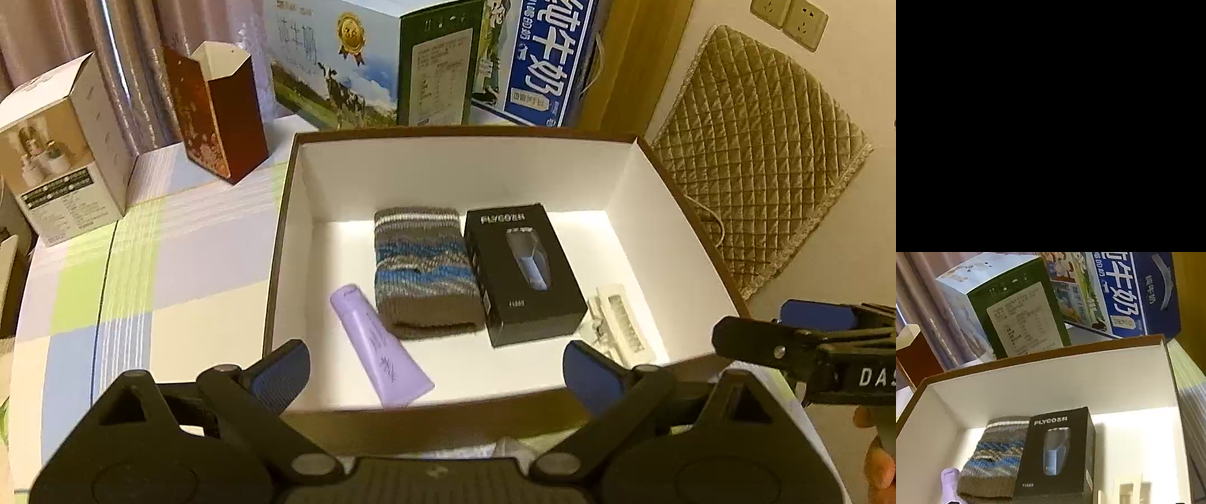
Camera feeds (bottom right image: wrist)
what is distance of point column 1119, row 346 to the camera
Roughly 35.7 centimetres.

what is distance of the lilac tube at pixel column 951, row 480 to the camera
Roughly 38.6 centimetres.

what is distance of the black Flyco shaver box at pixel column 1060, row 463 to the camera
Roughly 33.0 centimetres.

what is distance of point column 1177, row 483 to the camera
Roughly 31.0 centimetres.

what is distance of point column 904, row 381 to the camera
Roughly 151.5 centimetres.

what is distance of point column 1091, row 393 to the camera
Roughly 40.6 centimetres.

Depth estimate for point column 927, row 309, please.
Roughly 137.5 centimetres.

